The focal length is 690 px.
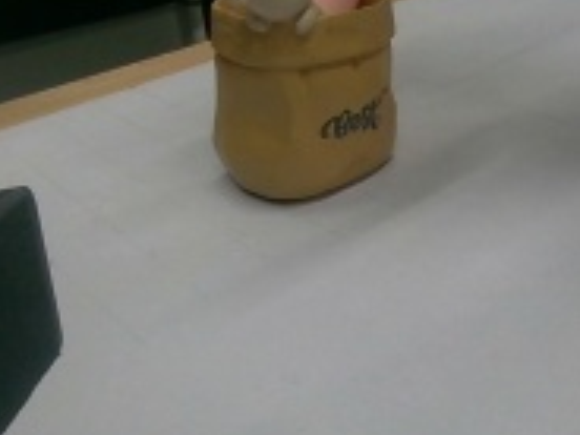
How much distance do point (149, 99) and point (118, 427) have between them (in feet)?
0.872

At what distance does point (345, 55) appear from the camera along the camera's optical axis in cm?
27.7

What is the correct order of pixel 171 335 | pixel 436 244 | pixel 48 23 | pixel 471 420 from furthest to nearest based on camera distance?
pixel 48 23 → pixel 436 244 → pixel 171 335 → pixel 471 420

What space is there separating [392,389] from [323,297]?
0.168 ft

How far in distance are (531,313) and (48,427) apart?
0.512ft

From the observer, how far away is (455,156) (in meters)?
0.328

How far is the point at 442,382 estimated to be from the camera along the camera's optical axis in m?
0.202

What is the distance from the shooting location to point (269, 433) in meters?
0.193

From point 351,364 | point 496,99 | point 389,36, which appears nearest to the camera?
point 351,364

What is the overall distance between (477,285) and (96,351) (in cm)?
13.3

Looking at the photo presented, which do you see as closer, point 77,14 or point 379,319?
point 379,319

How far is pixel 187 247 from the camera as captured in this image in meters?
0.281

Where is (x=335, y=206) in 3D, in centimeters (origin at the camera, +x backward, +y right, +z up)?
(-29.7, 2.0, 0.4)

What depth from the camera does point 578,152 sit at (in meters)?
0.320

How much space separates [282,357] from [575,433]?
0.092 meters

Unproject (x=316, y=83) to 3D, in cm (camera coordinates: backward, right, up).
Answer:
(-27.6, 1.1, 5.3)

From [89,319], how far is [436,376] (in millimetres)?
123

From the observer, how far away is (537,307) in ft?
0.743

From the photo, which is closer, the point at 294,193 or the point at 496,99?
the point at 294,193

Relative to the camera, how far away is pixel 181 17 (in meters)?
1.917

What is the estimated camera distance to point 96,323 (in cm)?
24.6

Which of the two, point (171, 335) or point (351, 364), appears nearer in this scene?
point (351, 364)

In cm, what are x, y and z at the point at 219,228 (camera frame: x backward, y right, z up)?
(-29.2, -2.9, -0.5)
